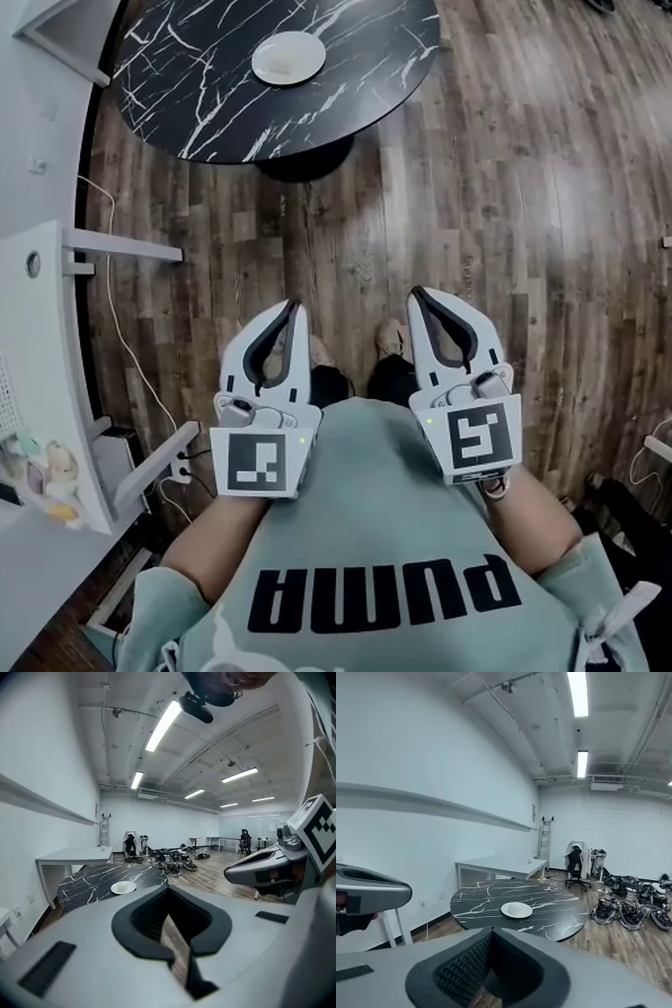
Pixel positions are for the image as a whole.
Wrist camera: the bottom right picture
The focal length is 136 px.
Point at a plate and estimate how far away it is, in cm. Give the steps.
Location: (518, 911)
Opposite edges: (501, 910), (532, 910)
Size in the image = 532 - 501 = 31 px
Real size ~ 15.5 cm
Depth = focal length * real size / size in the image = 136 * 15.5 / 31 = 68.0 cm
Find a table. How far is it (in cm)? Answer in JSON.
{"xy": [477, 900], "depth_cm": 76.5}
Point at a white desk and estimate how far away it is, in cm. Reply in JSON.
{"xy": [493, 868], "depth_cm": 150.3}
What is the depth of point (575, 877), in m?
3.12
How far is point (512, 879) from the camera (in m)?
1.18
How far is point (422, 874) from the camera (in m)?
1.36
